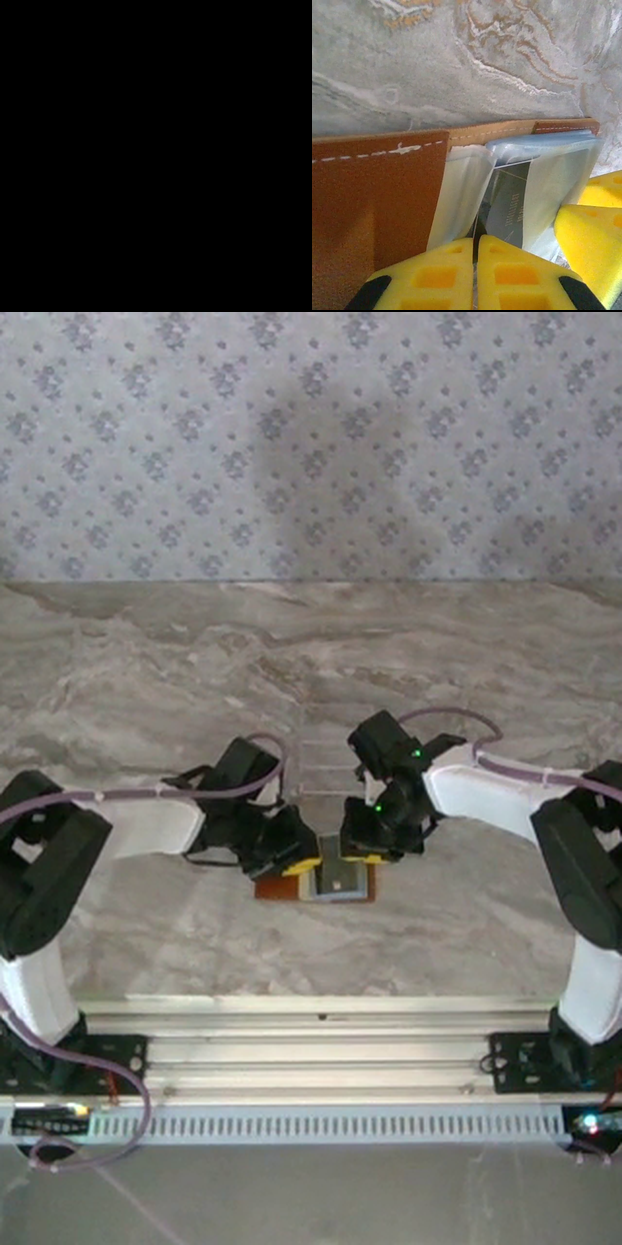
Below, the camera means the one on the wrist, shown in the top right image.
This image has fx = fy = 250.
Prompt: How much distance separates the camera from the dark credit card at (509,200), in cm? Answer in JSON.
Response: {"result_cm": 9.0}

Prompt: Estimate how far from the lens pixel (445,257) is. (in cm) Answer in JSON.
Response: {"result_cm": 7.3}

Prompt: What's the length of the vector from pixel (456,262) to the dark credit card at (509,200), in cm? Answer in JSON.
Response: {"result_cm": 3.0}

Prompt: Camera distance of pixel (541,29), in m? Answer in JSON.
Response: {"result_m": 0.077}

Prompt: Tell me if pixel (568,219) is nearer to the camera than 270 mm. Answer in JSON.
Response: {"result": true}

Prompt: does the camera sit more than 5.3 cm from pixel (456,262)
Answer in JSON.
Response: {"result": true}

